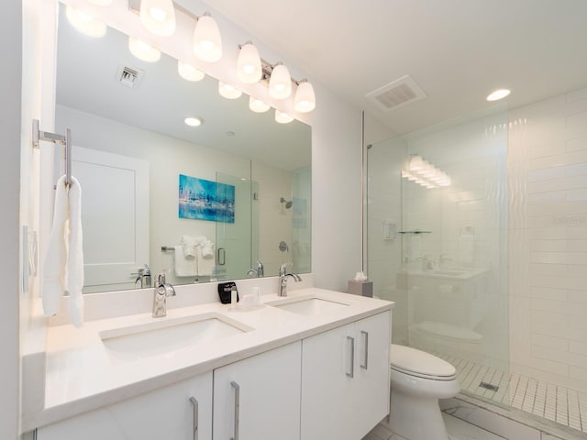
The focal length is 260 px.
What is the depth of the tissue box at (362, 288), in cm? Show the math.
Edges: (347, 288), (373, 288)
True size ≈ 17.8 cm
Apparent size = 373 - 347 = 26 px
Distance = focal length · true size / apparent size = 260 · 17.8 / 26 = 178.0 cm
